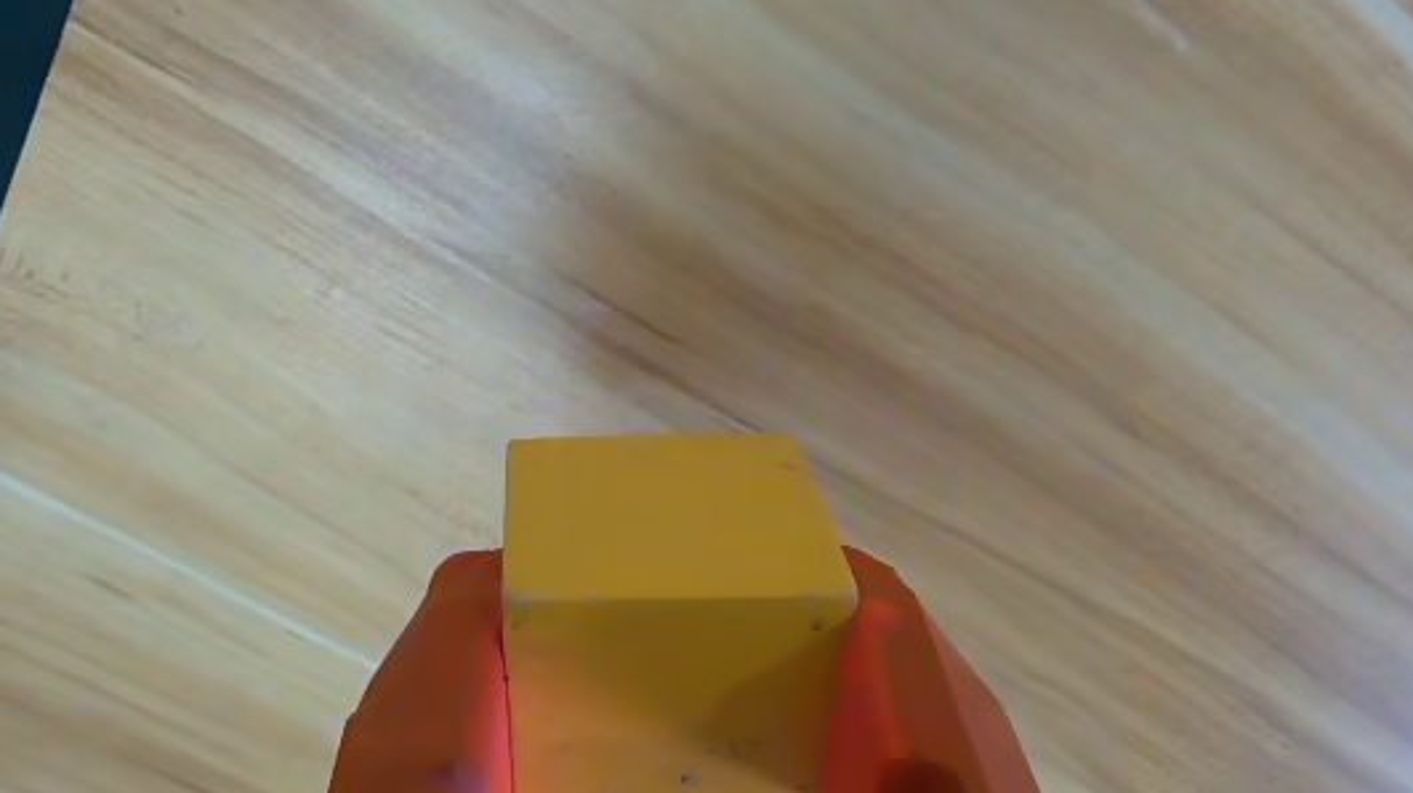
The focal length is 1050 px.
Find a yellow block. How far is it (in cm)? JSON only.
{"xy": [679, 584], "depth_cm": 11.9}
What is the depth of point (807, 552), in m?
0.123
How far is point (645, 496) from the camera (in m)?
0.131
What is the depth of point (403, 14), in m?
0.180
